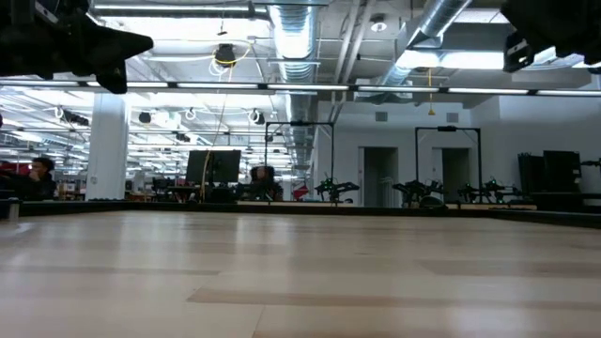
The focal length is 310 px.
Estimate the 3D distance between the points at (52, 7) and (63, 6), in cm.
1.6
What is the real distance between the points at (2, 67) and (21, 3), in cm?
12.0
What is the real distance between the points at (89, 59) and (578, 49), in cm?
58.3
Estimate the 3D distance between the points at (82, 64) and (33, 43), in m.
0.053
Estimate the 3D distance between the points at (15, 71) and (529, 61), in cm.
66.0
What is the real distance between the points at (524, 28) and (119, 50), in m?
0.487
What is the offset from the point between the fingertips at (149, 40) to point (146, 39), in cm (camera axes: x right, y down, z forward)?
-0.2, 0.1, -0.5
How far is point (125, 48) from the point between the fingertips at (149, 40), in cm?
3.1
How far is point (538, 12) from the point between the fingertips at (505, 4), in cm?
3.5
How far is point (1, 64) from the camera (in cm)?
36.1
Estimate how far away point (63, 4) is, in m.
0.376
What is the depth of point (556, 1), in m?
0.343
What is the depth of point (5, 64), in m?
0.362
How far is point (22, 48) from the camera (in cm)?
35.4
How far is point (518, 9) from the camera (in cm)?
34.6
